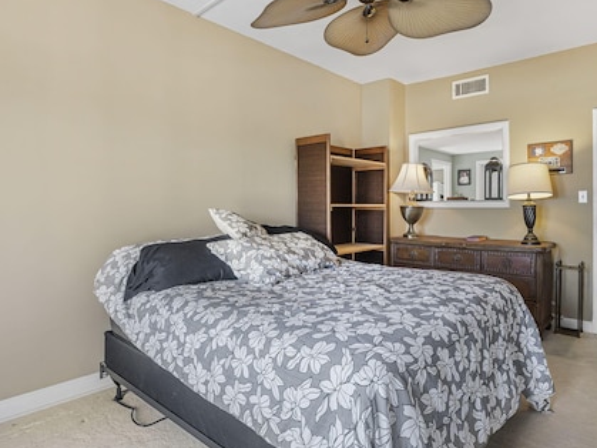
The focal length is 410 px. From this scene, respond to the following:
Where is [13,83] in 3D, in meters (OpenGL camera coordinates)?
(-1.57, 0.79, -2.44)

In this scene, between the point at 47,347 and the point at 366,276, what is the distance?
193cm

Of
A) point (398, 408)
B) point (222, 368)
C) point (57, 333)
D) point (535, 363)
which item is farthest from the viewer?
point (57, 333)

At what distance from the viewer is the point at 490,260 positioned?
11.7 feet

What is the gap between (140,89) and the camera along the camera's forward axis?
2933mm

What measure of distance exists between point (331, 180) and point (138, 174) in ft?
5.79

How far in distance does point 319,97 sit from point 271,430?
346cm

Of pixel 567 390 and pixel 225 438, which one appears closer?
pixel 225 438

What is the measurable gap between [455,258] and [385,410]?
2887 mm

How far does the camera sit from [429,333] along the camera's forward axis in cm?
150

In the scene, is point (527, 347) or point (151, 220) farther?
point (151, 220)

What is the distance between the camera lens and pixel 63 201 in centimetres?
261

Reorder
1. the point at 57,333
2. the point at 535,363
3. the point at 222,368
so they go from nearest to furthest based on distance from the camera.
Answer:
the point at 222,368 → the point at 535,363 → the point at 57,333

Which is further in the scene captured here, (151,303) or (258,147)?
(258,147)

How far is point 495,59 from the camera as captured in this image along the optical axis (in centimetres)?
380

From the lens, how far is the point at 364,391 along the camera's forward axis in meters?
1.20

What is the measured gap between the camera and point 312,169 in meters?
3.79

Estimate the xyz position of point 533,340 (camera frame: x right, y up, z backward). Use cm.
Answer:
(130, -64, -213)

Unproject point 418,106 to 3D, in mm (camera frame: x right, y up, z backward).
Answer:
(1410, 1375, -4611)

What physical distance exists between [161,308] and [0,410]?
1145 mm

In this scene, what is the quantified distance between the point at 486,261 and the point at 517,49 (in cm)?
199

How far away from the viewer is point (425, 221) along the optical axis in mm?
4607

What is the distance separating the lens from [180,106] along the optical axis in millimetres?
3133
